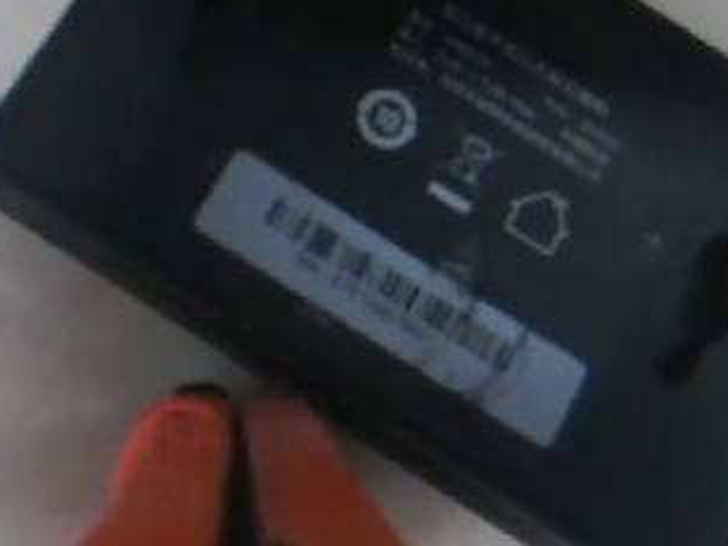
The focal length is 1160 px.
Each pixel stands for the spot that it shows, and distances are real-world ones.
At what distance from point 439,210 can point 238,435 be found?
31 mm

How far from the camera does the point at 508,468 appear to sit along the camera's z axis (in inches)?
4.61

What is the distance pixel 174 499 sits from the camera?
9.2 cm

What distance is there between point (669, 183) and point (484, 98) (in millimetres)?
21

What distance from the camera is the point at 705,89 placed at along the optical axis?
12.7cm

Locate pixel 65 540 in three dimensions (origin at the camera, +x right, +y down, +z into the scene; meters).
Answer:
(-0.032, 0.028, 0.126)

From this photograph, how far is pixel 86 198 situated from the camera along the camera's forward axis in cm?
10.9

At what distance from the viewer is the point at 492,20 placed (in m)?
0.12

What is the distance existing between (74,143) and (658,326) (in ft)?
0.20

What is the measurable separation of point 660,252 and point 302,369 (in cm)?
3.8

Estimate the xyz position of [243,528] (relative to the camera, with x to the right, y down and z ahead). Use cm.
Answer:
(-1.0, 2.1, 10.0)

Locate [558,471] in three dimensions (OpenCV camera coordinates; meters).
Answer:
(0.018, 0.019, 0.118)

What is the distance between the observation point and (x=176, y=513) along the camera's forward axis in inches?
3.52

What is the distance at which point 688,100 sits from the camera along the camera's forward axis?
126 mm

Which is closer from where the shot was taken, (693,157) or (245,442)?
(245,442)

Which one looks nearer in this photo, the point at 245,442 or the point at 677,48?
the point at 245,442

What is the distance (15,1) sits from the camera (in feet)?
0.43

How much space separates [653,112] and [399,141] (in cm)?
2.7

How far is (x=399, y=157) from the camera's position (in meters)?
0.12

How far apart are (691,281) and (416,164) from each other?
0.03 metres
